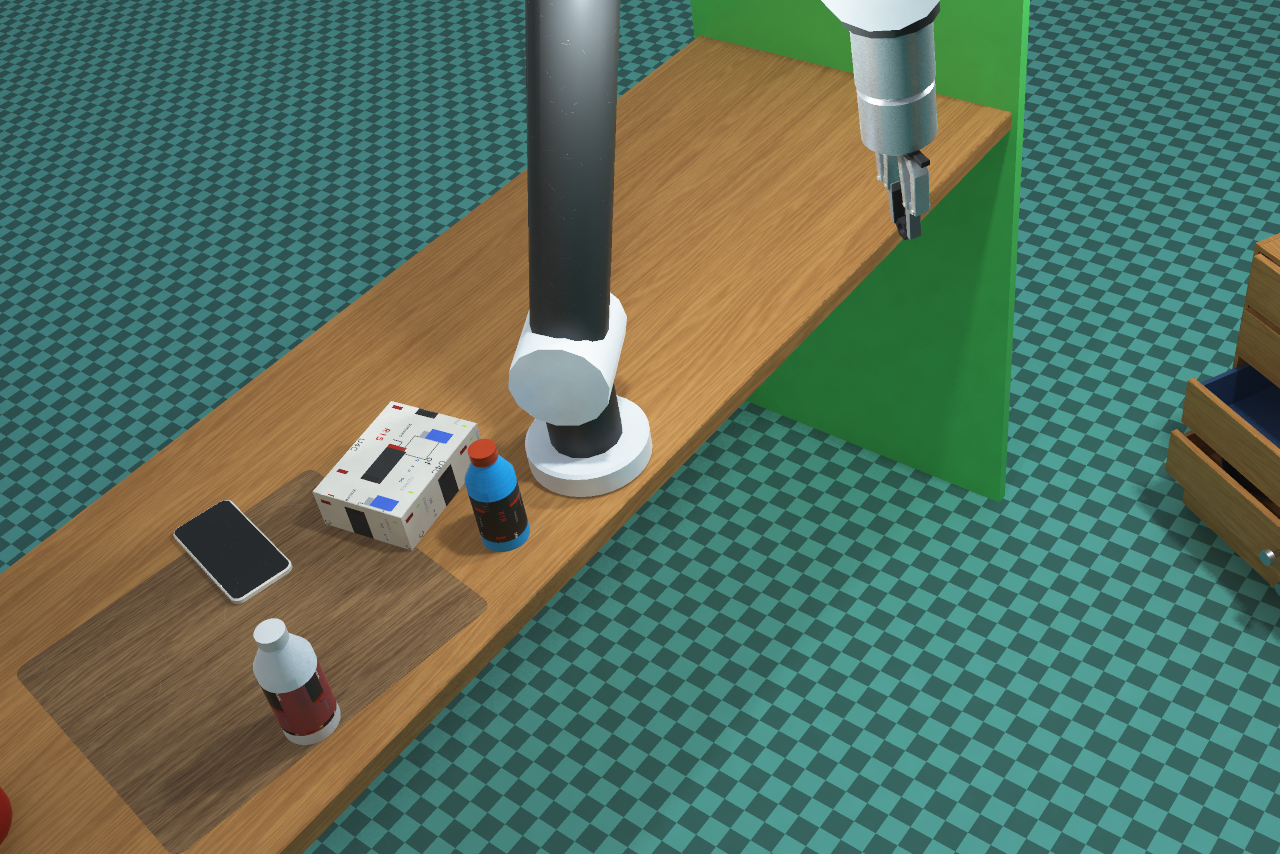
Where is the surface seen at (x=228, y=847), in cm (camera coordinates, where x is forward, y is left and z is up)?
(135.6, 38.3, -39.1)

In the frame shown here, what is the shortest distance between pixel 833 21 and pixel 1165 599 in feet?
3.575

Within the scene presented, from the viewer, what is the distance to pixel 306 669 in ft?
4.508

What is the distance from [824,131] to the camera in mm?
2120

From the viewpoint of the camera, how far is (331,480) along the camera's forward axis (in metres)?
1.628

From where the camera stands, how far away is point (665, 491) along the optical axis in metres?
2.757

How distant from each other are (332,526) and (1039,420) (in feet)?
5.159

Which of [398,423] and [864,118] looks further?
[398,423]

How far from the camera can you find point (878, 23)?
118.6 centimetres

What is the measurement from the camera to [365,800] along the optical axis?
233.5 centimetres

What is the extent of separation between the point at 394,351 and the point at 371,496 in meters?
0.324

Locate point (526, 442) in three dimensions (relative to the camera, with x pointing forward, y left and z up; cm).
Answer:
(166.3, 12.9, -1.8)

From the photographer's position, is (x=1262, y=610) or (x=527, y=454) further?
(x=1262, y=610)

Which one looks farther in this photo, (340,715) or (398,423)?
(398,423)

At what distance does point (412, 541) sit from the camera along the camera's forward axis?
1.602 metres

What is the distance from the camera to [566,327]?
1500 millimetres

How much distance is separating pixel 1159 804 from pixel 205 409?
2.045 metres
